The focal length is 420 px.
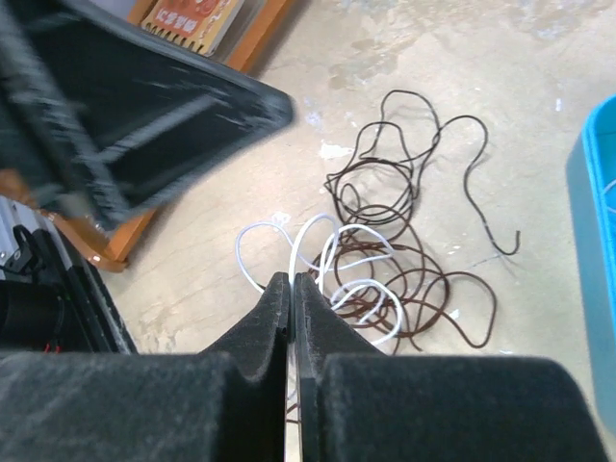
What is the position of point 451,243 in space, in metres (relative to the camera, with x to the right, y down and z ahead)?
(0.099, 0.009, 0.290)

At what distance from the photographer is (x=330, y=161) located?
342mm

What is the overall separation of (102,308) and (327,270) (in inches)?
9.29

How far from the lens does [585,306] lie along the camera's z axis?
0.248m

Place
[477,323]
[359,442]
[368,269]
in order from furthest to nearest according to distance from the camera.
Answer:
[368,269], [477,323], [359,442]

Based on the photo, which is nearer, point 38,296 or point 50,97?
point 50,97

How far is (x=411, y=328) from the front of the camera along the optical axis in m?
0.287

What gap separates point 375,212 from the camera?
1.039 ft

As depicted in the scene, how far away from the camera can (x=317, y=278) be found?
0.323 meters

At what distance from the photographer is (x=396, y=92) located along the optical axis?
33.3 centimetres

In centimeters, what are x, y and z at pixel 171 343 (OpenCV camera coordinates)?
(-12.0, 9.8, 36.1)

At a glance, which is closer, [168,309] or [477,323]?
[477,323]

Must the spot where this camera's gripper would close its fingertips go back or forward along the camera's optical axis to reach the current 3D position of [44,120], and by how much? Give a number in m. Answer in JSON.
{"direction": "back", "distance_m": 0.026}

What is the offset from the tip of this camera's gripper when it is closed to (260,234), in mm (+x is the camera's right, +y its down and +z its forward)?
(-35, -15, 203)

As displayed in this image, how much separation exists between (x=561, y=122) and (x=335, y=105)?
0.166 m

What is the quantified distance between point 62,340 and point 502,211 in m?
0.405

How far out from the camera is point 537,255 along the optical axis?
0.268m

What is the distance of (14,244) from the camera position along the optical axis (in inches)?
18.27

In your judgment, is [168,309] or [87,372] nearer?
[87,372]

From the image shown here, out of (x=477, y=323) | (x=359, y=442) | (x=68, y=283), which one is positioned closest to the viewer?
(x=359, y=442)

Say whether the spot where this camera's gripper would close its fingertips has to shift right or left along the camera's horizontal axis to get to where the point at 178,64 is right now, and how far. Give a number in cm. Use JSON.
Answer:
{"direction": "left", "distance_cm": 3.9}

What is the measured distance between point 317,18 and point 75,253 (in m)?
0.342

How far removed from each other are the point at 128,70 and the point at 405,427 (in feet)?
0.466

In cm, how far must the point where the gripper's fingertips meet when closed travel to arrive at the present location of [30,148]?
9.7

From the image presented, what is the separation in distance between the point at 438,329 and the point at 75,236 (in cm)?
32.5

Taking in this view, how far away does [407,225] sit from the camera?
0.305 m

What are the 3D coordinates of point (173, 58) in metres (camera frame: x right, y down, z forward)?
(-0.046, -0.059, 0.141)
